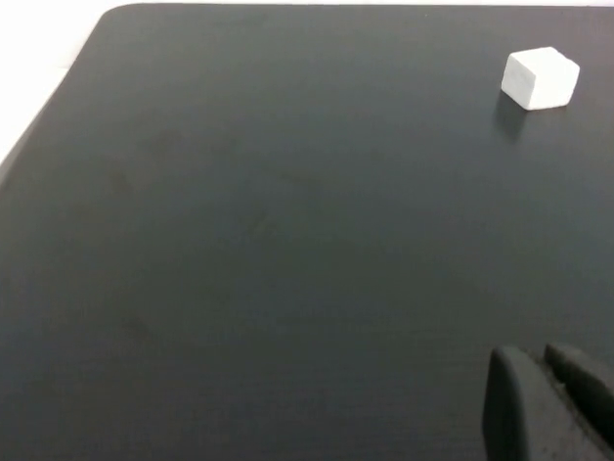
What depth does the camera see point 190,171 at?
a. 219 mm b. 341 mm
b
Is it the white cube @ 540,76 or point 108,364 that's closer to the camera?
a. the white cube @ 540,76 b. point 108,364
b
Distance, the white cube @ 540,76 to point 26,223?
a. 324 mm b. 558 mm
a
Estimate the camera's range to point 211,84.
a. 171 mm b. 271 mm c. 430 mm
c
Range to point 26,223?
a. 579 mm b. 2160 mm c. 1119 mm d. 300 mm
d
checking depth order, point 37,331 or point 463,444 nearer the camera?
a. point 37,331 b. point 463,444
b
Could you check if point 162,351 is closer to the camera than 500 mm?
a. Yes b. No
a
